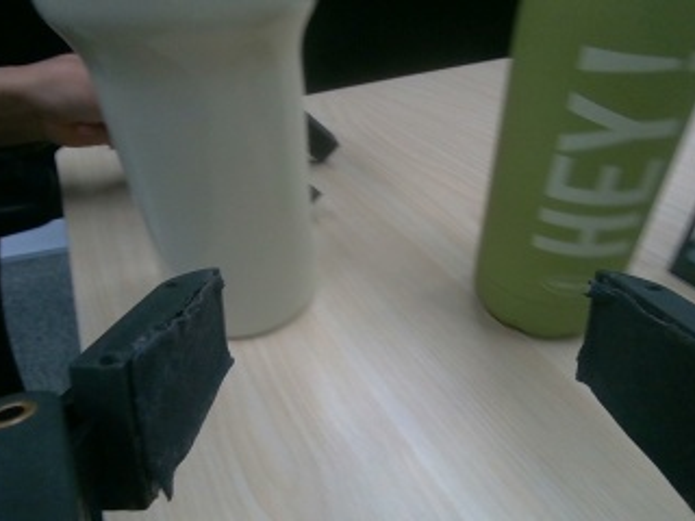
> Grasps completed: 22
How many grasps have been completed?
22 grasps
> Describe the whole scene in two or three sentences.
Two dark gripper fingers reach in over a table with a pale wood-grain top. A white container that is wider at the top stands on the left, and a green bottle with white lettering stands on the right. Part of a person's hand is visible at the left edge, and the background is dark.
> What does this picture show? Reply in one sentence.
A robot gripper is facing a white cup-like container and a green bottle standing on a light wooden table.
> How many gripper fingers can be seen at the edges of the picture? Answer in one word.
Two
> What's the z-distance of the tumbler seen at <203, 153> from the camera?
180 millimeters.
